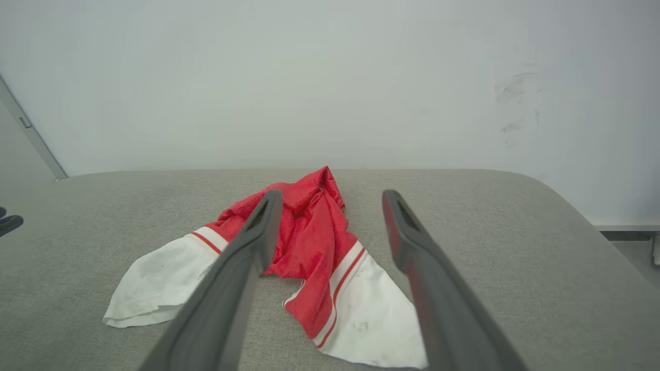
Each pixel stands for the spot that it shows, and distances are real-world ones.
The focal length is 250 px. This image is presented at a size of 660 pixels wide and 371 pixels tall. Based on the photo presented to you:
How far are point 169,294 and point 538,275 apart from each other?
1.279 ft

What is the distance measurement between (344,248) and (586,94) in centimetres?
66.7

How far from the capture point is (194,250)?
254 millimetres

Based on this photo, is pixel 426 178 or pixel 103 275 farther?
pixel 426 178

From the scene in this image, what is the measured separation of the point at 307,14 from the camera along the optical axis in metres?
0.522

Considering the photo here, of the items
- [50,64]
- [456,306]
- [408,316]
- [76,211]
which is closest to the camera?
[456,306]

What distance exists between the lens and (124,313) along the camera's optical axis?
0.257 meters

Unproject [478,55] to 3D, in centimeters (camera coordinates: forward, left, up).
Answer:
(52.2, -31.6, 26.9)

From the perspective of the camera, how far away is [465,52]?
0.522m

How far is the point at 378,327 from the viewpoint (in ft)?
0.755

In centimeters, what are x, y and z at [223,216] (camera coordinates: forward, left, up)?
(29.5, 12.4, -3.9)

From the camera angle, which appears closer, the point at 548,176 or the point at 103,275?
the point at 103,275

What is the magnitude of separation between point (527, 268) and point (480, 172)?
246mm

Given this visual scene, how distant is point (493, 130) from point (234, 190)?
1.960 ft

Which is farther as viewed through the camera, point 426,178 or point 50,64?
point 50,64

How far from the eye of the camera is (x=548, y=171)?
2.067ft

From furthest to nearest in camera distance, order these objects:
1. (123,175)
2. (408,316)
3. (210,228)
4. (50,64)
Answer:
1. (50,64)
2. (123,175)
3. (210,228)
4. (408,316)

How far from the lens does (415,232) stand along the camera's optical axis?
8.1cm

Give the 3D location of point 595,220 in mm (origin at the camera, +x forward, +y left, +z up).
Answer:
(681, -763, -106)

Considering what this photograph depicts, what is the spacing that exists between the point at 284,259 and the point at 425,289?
0.738ft

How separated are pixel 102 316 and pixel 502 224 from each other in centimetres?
49.8

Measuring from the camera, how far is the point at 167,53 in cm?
59.7

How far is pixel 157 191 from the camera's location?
1.536 ft
